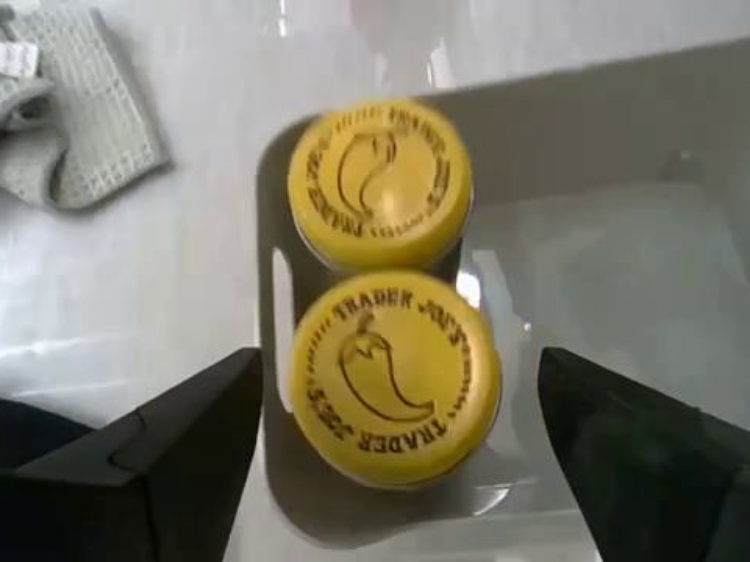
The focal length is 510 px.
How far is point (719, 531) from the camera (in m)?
0.060
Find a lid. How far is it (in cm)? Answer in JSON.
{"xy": [396, 380], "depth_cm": 11.2}
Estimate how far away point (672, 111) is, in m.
0.189
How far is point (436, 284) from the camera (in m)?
0.119
